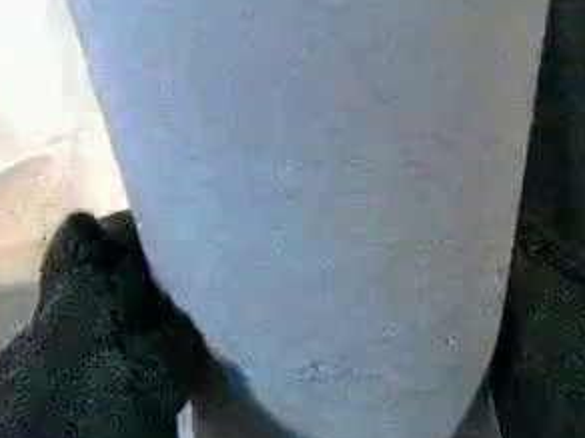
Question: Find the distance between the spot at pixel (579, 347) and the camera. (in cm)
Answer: 8.1 cm.

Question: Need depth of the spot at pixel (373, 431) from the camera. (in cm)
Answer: 8.7 cm.

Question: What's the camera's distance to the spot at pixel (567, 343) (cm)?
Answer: 8.3 cm.

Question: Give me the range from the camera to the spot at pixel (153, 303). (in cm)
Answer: 8.6 cm.

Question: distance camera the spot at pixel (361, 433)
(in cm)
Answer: 8.8 cm.

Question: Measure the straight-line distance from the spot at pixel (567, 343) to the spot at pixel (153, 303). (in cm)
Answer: 4.4 cm.

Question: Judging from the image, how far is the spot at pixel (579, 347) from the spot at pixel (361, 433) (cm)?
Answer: 2.5 cm.

